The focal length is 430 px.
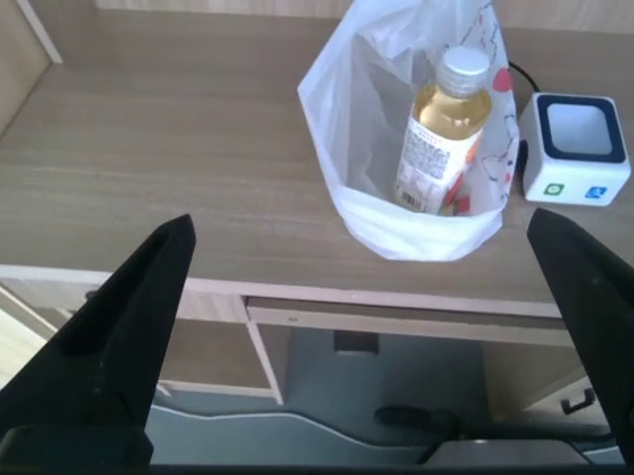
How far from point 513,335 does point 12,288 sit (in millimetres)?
597

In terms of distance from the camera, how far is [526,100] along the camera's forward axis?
57.6cm

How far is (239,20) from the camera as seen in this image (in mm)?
669

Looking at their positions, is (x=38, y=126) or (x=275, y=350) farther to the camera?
(x=275, y=350)

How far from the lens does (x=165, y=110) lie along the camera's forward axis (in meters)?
0.557

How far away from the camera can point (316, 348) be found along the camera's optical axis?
108.8 centimetres

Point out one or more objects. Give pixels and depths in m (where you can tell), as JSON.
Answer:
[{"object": "yellow drink bottle", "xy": [439, 126], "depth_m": 0.365}, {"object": "white barcode scanner", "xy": [575, 149], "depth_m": 0.451}, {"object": "white plastic shopping bag", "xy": [406, 132]}]

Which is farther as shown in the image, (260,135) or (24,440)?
(260,135)

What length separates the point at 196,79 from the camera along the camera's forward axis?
590mm

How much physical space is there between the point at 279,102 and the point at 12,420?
1.769ft

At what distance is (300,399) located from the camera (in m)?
1.016

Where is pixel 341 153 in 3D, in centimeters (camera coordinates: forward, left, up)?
(46.8, -2.5, 8.8)

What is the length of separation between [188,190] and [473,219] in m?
0.299

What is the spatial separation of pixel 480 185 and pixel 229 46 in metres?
0.423

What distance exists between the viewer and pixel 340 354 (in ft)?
3.543

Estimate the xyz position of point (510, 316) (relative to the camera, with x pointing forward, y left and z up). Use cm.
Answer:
(49.8, -21.9, -9.0)

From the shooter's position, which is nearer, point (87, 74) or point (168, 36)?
point (87, 74)

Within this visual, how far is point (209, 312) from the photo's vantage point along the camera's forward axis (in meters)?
0.525
